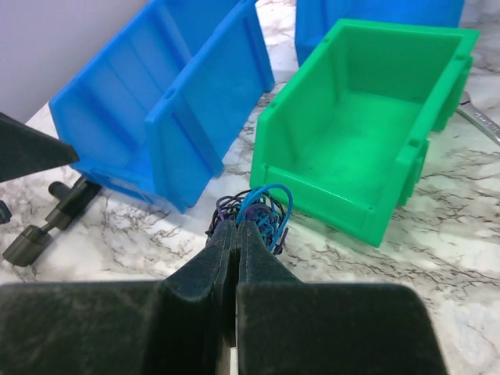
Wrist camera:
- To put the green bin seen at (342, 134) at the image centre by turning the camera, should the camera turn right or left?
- Right
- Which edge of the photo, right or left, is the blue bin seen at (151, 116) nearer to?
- Left
